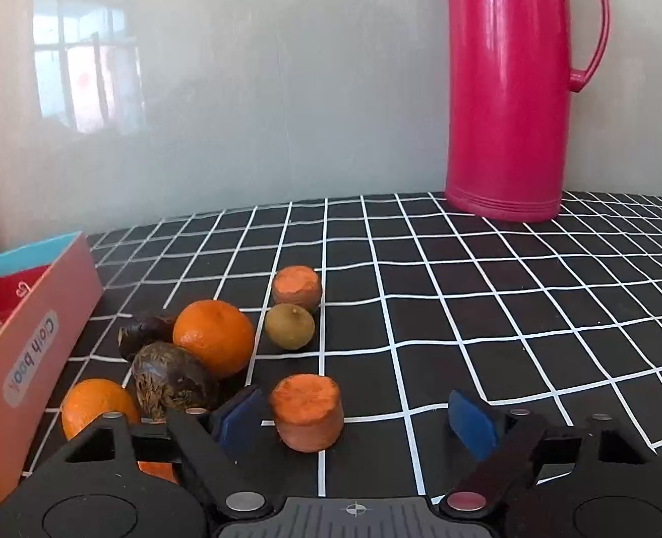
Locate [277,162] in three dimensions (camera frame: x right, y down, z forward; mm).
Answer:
(-64, -127, 435)

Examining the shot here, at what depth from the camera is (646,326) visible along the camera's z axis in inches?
7.35

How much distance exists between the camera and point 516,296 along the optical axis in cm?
23.3

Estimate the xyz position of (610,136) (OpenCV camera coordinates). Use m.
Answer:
(0.389, -0.199, 0.402)

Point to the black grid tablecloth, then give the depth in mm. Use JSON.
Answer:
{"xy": [508, 317], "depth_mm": 215}

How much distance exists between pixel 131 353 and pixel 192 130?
0.317m

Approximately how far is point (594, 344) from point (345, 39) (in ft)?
1.260

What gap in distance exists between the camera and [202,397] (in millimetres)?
151

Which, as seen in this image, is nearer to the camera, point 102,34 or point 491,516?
point 491,516

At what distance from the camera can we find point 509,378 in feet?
0.559

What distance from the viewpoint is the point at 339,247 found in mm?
313

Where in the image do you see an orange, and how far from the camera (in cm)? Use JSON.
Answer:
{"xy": [214, 337], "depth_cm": 17.1}

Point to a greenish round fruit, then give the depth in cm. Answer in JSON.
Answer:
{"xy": [290, 325], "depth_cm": 19.6}

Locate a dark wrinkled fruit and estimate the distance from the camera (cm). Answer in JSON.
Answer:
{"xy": [173, 380], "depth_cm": 14.7}

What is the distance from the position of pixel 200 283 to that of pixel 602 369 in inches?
11.08

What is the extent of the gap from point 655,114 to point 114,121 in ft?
2.499

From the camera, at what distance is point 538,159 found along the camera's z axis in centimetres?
31.4

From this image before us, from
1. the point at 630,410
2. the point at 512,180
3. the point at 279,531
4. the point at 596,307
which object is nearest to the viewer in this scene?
the point at 279,531

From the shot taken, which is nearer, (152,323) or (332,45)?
(152,323)

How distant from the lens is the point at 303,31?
36.4 centimetres

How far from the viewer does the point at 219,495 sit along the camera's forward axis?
5.9 centimetres
